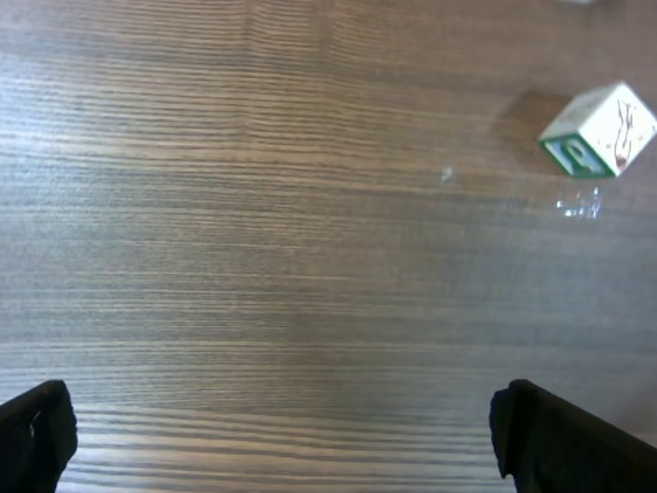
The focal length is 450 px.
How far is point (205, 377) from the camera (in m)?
0.22
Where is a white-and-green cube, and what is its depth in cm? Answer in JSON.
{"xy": [604, 129], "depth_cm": 19.8}
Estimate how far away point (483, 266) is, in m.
0.23
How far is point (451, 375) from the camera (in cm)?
23.6
